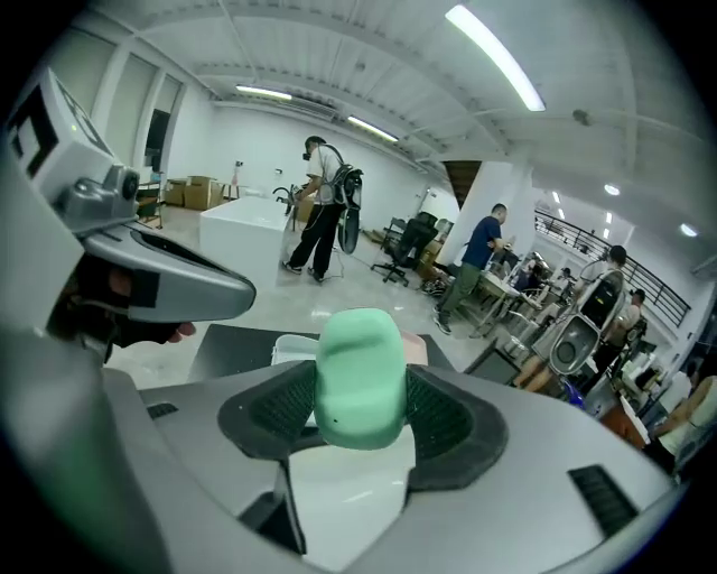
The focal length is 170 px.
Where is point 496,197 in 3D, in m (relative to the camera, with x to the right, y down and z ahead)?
(2.387, -1.476, 2.345)

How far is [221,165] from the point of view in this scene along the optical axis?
3.229m

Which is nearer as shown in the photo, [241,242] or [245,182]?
[241,242]

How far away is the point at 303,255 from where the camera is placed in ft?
5.713

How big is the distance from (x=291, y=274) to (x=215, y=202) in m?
3.069

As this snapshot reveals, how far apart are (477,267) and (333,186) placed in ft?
5.794

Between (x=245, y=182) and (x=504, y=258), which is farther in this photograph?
(x=245, y=182)

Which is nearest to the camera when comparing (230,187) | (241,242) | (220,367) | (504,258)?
(220,367)

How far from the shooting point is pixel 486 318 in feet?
6.067

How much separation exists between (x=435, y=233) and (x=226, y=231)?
2.423m

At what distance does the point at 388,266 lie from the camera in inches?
113.10

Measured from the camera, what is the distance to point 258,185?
12.611 feet

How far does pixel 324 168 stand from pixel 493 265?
9.001 feet

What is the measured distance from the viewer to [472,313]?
2198 millimetres

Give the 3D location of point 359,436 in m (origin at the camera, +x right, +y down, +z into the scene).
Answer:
(-0.001, 0.083, 0.073)

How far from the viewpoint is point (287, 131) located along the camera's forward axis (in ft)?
10.843

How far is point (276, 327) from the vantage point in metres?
1.145
